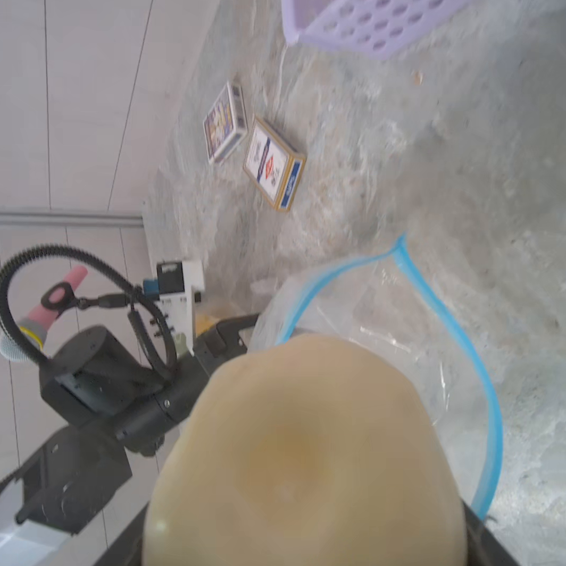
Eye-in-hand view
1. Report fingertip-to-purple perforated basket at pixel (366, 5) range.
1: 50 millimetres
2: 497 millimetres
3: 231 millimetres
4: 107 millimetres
3
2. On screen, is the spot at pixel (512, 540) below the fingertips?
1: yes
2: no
1
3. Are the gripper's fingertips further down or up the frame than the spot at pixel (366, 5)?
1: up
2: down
2
